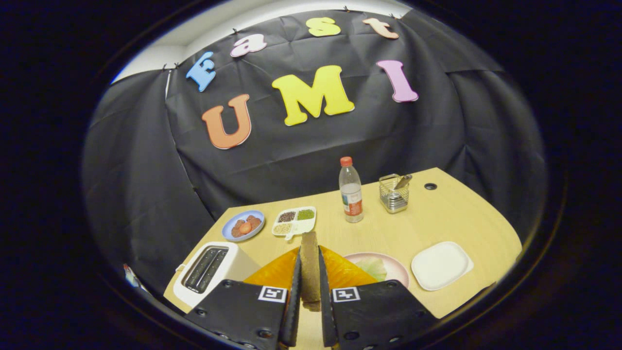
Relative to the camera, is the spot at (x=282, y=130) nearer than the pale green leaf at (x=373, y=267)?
No

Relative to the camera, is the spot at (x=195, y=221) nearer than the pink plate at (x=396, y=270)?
No

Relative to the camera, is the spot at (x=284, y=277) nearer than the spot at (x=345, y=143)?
Yes

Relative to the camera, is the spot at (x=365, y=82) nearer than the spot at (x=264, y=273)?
No

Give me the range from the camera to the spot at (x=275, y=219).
55.8 centimeters

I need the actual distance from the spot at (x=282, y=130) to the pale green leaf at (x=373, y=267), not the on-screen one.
74.9 centimeters

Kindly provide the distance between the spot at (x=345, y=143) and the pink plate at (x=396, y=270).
66.2 centimeters

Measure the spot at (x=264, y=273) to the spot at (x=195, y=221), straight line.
101.1 centimeters

